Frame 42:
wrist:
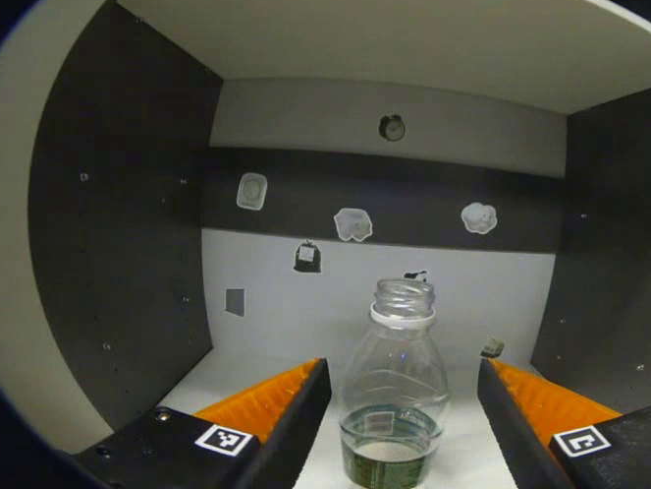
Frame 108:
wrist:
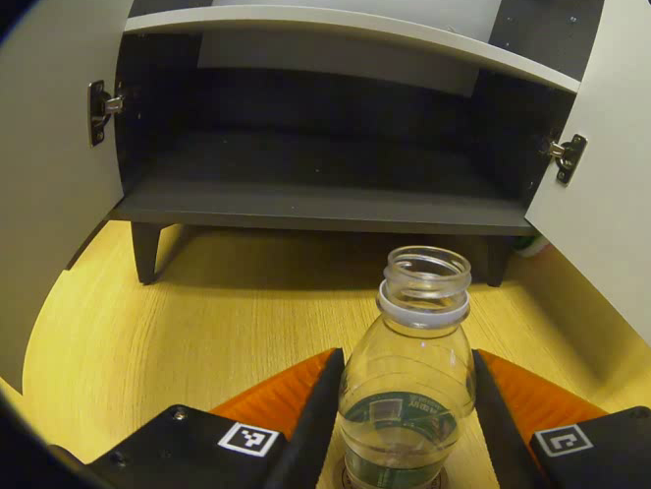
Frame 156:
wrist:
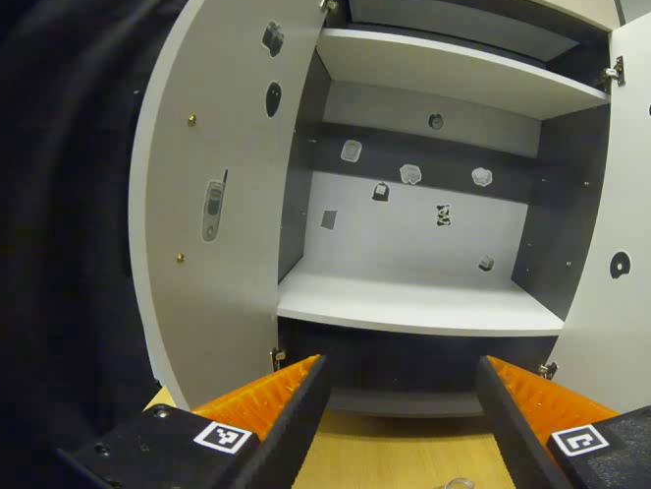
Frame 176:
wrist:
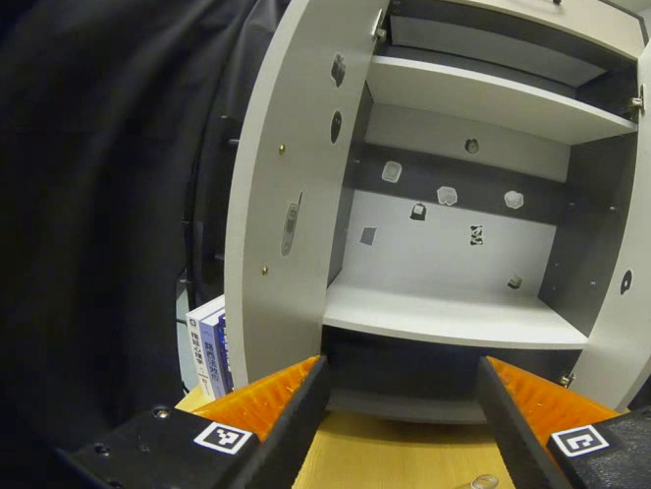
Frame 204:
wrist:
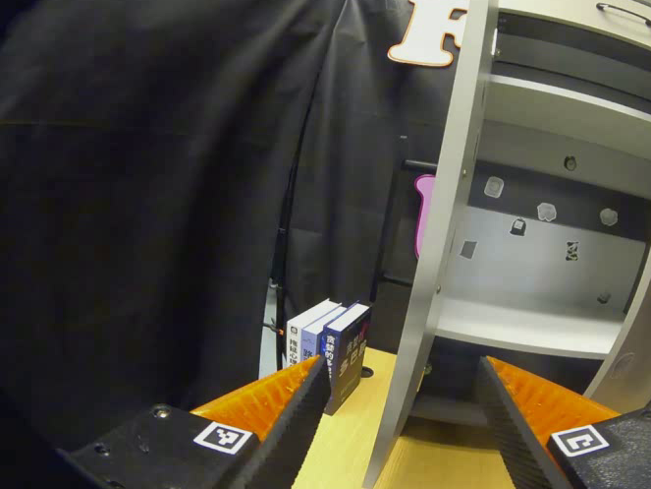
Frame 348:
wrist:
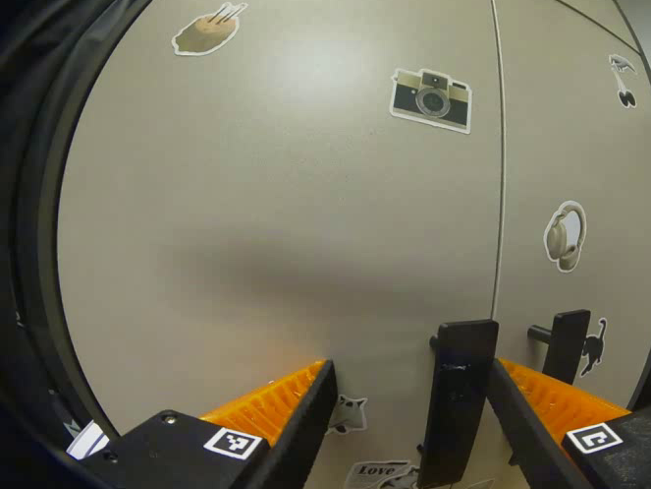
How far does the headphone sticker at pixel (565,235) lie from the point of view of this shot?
approx. 15.9 centimetres

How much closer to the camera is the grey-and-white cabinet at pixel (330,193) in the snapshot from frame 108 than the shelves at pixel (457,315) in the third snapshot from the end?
19.1 centimetres

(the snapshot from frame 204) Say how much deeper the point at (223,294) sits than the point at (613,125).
approx. 39.6 centimetres

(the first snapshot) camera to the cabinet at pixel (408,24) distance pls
approx. 19.1 centimetres

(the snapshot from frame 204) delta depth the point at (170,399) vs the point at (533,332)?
approx. 26.3 centimetres

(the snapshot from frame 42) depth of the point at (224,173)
approx. 39.0 centimetres

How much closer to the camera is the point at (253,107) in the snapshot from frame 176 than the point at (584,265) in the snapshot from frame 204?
34.6 centimetres

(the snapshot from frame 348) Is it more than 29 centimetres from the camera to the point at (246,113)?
no

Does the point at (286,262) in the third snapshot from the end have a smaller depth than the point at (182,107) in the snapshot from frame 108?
yes

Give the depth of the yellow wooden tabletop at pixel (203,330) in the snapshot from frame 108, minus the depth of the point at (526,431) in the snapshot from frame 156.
23.2 centimetres

